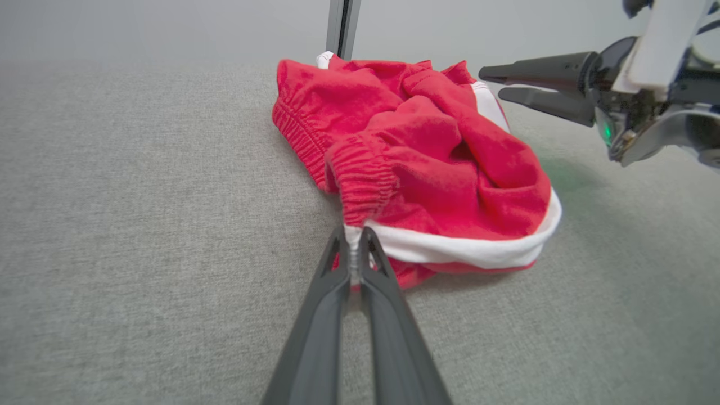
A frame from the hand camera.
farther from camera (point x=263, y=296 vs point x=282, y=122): point x=282, y=122
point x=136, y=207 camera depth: 14 cm
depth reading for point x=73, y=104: 19 cm
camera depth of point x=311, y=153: 17 cm
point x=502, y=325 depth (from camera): 14 cm
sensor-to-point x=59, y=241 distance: 12 cm
